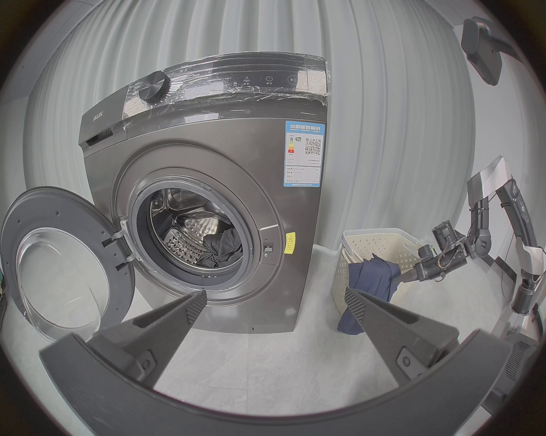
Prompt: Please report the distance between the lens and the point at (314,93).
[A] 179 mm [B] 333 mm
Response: A

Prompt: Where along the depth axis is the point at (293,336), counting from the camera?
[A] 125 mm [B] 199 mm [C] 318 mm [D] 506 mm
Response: D

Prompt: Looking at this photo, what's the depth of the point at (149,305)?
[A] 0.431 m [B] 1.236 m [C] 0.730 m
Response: A

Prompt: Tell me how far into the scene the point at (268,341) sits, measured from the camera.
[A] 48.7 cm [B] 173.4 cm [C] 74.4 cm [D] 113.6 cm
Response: A

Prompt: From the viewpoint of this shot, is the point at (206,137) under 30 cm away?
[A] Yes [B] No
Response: A

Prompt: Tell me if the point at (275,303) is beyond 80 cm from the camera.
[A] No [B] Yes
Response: A

